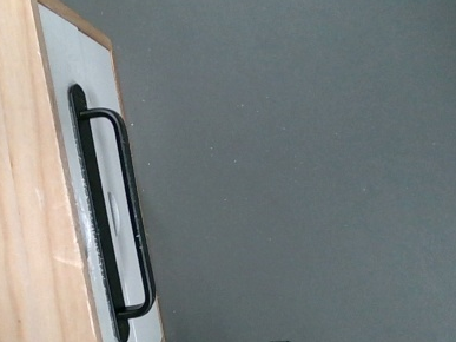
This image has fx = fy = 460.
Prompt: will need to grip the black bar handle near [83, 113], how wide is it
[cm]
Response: Roughly 3.6 cm.

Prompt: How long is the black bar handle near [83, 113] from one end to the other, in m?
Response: I make the black bar handle near [83, 113] about 0.167 m.

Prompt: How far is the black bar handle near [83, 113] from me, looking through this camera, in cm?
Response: The depth is 34.1 cm.

